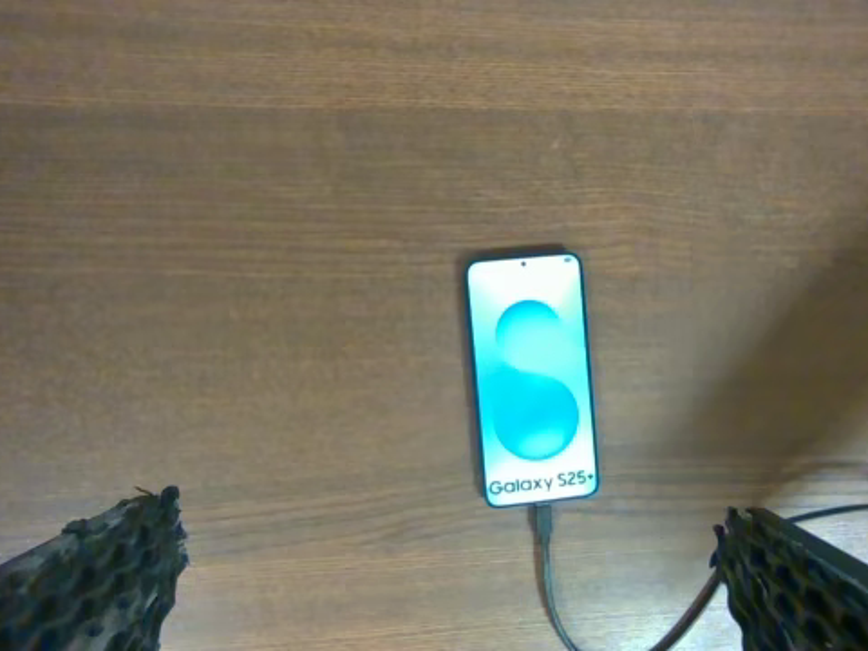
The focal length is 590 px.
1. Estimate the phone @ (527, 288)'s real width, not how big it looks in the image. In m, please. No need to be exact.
0.08 metres
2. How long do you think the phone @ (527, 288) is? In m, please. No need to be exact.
0.16 metres
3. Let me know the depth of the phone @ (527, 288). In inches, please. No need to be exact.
15 inches
